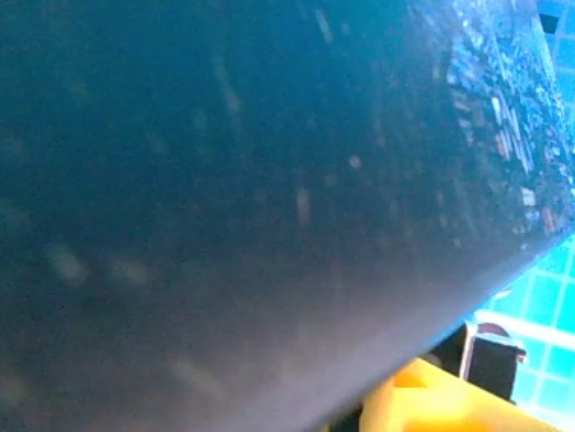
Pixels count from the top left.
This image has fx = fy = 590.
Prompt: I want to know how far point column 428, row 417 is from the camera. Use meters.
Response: 0.071 meters

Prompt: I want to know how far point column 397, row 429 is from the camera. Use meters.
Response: 0.069 meters

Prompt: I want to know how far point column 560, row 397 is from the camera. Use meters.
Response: 0.651 meters

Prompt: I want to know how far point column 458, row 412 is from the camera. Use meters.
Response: 0.072 meters

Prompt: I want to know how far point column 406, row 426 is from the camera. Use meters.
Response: 0.069 meters

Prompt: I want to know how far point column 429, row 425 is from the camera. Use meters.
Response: 0.071 meters

